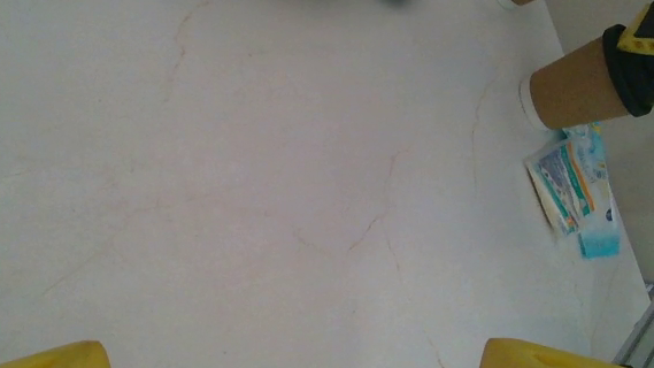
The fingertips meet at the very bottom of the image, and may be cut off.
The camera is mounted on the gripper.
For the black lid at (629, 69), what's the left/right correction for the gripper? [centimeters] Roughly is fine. 29 centimeters to the right
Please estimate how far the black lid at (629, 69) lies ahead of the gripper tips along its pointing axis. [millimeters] 326 millimeters
